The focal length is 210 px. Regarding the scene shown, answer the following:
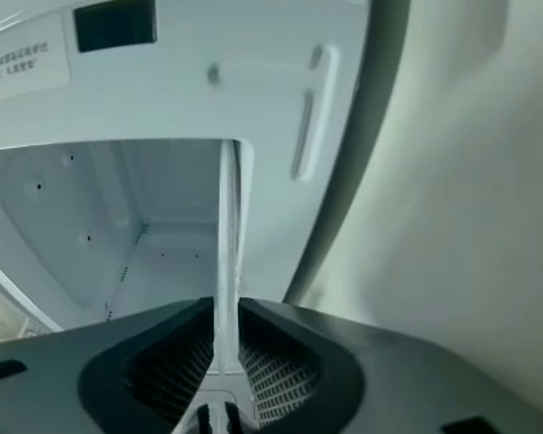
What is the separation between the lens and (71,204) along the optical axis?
0.188 meters

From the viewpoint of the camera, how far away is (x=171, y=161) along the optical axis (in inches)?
12.90

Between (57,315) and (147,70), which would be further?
(57,315)

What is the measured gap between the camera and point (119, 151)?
0.275m

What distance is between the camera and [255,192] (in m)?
0.072

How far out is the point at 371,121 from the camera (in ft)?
0.260

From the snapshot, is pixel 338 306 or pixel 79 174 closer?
pixel 338 306

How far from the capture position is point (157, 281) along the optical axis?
1.036 feet

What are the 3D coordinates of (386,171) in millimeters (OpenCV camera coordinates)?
(43, -16, 77)

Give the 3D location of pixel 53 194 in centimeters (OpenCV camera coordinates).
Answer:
(-22.7, -2.1, 15.4)

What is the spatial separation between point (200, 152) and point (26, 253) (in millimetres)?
278

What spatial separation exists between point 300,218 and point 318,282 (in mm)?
64

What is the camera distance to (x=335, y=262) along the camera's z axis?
0.374 feet

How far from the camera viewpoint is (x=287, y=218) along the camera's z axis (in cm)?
8.3

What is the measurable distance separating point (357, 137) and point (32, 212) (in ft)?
0.834

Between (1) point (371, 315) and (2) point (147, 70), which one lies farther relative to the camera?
(1) point (371, 315)

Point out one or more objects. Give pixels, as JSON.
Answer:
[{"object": "plate", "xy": [228, 269]}]

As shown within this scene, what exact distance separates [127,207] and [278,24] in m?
0.387
